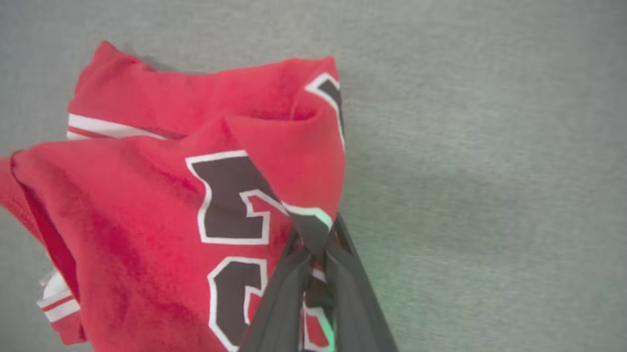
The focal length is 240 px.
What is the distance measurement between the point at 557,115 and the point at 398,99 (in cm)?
10.6

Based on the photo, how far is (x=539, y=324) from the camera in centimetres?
14.2

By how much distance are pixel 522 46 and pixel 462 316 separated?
0.188 meters

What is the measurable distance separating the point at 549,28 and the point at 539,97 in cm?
5.7

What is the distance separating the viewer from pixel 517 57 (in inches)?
6.38

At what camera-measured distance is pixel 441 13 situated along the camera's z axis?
0.560ft

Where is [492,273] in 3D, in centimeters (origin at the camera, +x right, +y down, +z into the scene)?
(11.3, 6.2, 14.8)

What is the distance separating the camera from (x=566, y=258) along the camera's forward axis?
0.145 metres

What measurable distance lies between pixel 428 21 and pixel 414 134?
0.086 metres

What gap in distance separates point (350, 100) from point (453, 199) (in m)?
0.094

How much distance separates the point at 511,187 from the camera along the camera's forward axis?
152 mm

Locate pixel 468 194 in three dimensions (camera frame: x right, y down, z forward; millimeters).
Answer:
(100, 12, 153)

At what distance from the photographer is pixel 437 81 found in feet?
0.534

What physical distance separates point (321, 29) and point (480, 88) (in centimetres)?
11.9

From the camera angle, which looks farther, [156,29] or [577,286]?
[156,29]

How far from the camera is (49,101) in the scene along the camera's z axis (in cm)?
19.3

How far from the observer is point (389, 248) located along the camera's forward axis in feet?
0.509

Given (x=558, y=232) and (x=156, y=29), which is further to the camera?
(x=156, y=29)

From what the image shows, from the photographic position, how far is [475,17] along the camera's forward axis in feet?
0.553

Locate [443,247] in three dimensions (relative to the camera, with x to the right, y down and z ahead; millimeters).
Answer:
(83, 46, 152)
